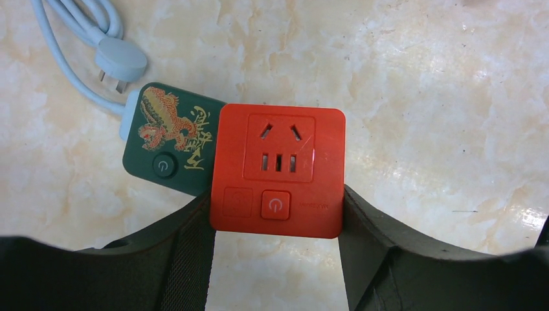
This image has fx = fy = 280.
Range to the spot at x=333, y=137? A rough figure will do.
Maybe 0.13 meters.
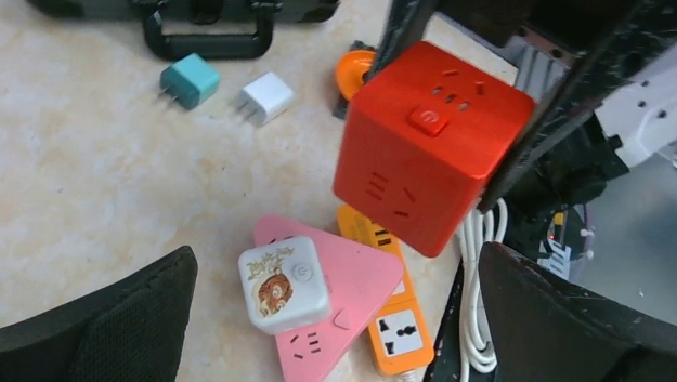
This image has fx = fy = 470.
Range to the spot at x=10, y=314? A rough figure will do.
Maybe 0.34 meters.
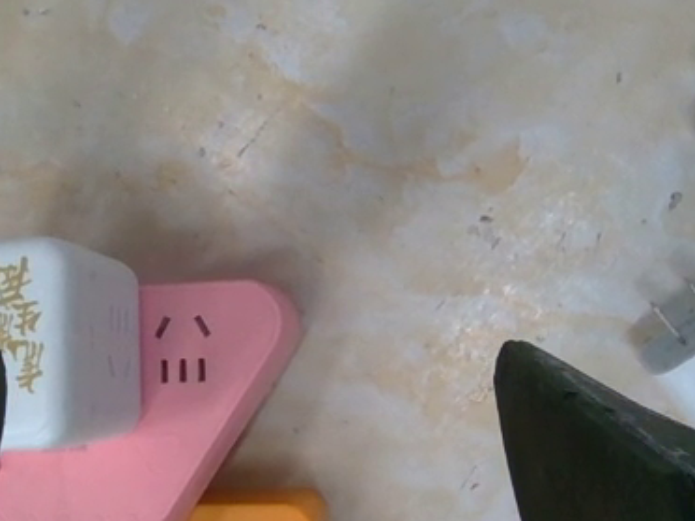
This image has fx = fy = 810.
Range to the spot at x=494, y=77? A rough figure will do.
Maybe 0.27 meters.
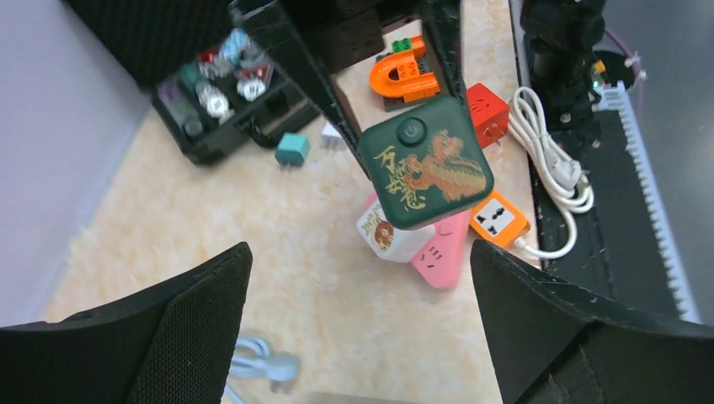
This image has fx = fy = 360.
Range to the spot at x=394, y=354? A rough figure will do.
Maybe 0.40 meters.
